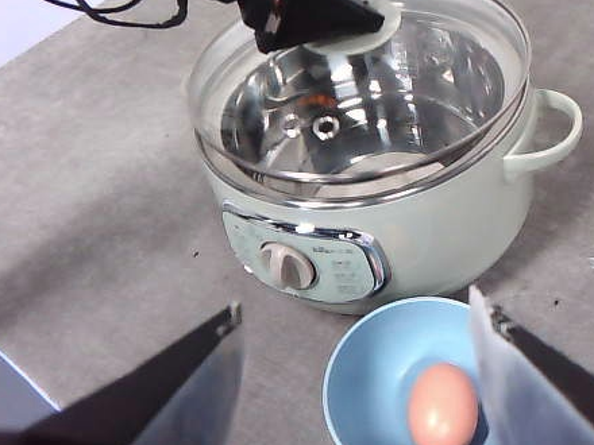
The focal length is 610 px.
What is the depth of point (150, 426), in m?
0.081
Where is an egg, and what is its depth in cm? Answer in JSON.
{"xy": [443, 399], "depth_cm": 36.6}
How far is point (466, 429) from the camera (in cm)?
36.1
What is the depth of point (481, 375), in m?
0.124
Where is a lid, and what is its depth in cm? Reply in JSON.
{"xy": [354, 122], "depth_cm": 52.0}
